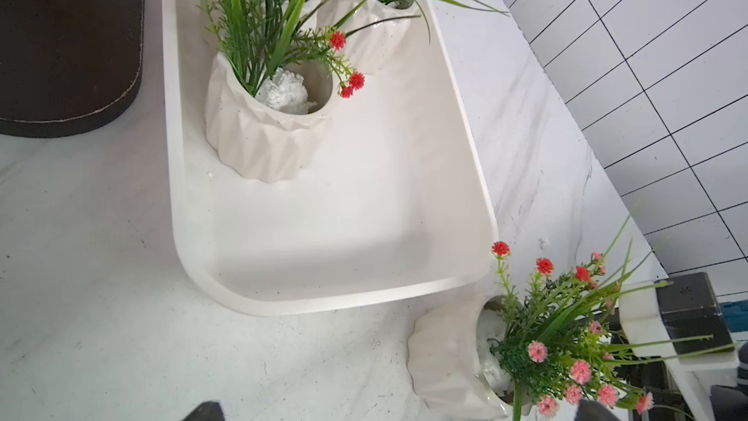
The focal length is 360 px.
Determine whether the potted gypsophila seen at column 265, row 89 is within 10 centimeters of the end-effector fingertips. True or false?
false

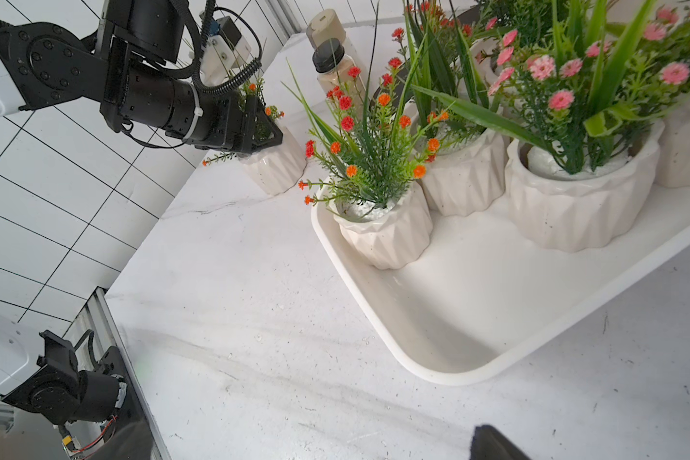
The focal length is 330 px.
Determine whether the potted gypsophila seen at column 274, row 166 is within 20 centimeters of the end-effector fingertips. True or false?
false

